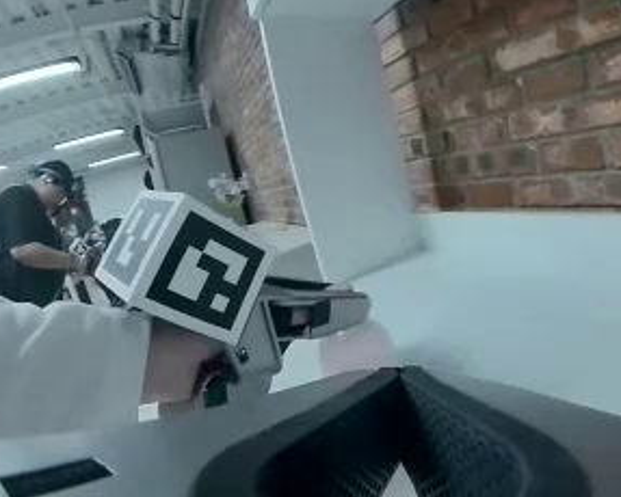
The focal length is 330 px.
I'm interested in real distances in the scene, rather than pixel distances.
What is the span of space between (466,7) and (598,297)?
516 mm

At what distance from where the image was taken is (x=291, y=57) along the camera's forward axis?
52.9 centimetres

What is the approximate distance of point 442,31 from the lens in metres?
0.49

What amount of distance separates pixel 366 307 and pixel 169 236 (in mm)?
179

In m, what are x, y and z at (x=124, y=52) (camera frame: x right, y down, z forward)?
(-1.969, -1.834, 2.902)

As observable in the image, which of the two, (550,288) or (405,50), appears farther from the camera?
(405,50)

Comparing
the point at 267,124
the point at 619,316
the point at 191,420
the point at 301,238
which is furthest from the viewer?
the point at 267,124

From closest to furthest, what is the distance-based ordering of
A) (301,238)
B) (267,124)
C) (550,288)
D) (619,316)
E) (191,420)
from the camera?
1. (191,420)
2. (619,316)
3. (550,288)
4. (301,238)
5. (267,124)

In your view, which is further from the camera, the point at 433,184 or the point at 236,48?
the point at 236,48

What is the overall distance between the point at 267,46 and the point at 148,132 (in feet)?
8.27

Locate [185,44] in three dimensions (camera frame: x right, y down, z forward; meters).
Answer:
(-1.281, -1.843, 2.785)

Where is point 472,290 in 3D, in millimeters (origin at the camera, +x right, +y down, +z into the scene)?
(221, 64, 416)

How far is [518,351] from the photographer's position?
0.880ft

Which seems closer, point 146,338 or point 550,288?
point 146,338

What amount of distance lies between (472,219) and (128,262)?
49.7cm

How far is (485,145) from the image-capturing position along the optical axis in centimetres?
50.6

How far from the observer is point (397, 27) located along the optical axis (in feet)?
1.96

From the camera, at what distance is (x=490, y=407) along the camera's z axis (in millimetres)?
74

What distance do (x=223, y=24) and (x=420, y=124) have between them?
1854mm

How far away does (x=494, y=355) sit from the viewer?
27.8 centimetres

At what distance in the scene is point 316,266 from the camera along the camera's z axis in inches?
47.88

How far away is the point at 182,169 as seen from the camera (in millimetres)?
2322

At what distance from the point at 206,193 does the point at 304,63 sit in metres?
2.00
